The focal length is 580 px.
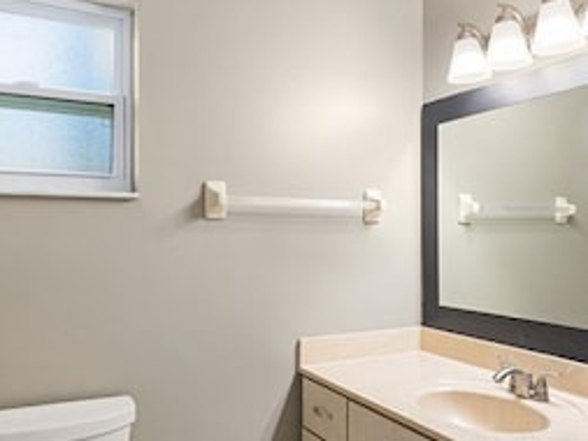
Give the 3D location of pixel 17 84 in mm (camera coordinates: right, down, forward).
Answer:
(-810, -410, 1912)

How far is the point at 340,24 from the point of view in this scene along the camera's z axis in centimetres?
224

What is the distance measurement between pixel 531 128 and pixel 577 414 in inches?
36.9

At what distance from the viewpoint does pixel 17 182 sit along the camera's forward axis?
6.21ft

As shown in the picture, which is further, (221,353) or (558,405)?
(221,353)

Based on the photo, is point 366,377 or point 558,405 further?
point 366,377

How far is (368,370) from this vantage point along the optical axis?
6.71 feet

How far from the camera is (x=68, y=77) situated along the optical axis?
1.98m

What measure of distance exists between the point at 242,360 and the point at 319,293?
0.37m

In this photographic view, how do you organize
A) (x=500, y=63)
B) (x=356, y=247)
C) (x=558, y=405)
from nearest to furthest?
(x=558, y=405) → (x=500, y=63) → (x=356, y=247)

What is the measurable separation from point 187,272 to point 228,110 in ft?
1.89

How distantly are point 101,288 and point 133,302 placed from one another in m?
0.11

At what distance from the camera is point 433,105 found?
2301 millimetres

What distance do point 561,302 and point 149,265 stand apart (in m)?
1.33

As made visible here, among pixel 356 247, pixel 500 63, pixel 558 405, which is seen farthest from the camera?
pixel 356 247

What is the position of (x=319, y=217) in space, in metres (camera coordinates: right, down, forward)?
(0.12, -0.01, 2.18)

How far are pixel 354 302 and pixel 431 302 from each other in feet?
1.10

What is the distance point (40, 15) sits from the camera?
77.0 inches

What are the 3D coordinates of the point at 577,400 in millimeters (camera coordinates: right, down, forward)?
(846, 535, 1584)

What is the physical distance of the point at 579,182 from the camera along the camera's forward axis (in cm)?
170

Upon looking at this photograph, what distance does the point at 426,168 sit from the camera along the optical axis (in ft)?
7.69

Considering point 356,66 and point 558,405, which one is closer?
point 558,405

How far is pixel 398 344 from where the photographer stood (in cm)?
230
